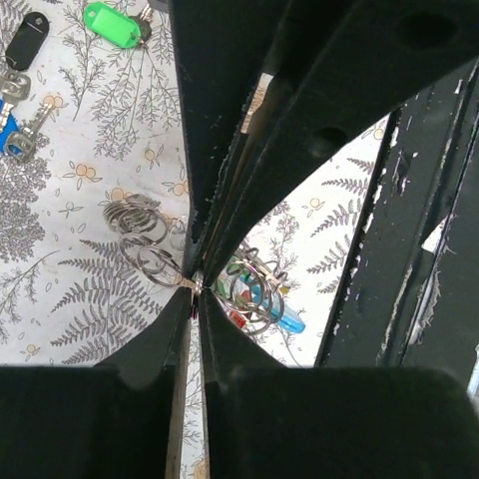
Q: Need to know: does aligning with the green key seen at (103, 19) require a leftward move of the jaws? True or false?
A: True
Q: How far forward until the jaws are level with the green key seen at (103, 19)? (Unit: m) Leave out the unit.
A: 0.247
